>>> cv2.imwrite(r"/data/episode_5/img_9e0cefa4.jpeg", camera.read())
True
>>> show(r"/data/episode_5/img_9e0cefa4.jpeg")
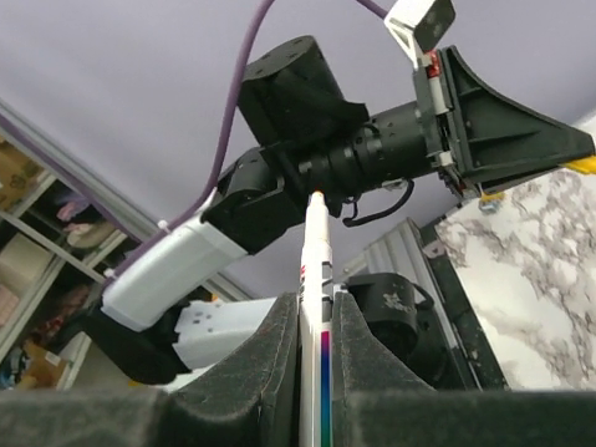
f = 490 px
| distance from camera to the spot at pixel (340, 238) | 81 cm |
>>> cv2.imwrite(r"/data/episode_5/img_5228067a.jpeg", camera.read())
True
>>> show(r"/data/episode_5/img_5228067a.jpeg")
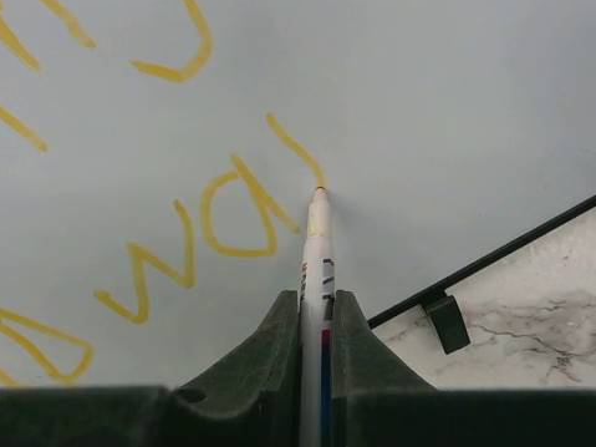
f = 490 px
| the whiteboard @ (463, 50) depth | 16 cm |
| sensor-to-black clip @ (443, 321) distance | 20 cm |
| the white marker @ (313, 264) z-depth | 15 cm |
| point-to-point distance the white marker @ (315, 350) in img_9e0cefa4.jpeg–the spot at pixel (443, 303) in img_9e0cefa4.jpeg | 54 cm |
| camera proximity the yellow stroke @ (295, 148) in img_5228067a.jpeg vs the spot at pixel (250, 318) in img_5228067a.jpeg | the yellow stroke @ (295, 148) in img_5228067a.jpeg |
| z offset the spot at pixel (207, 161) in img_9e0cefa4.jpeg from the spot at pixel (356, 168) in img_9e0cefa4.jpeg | 36 cm |
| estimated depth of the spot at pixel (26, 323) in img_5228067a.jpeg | 19 cm |
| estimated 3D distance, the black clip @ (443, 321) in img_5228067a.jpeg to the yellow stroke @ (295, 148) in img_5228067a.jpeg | 10 cm |
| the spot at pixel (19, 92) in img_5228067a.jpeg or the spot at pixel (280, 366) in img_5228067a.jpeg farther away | the spot at pixel (19, 92) in img_5228067a.jpeg |
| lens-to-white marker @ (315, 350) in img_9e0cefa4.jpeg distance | 12 cm |
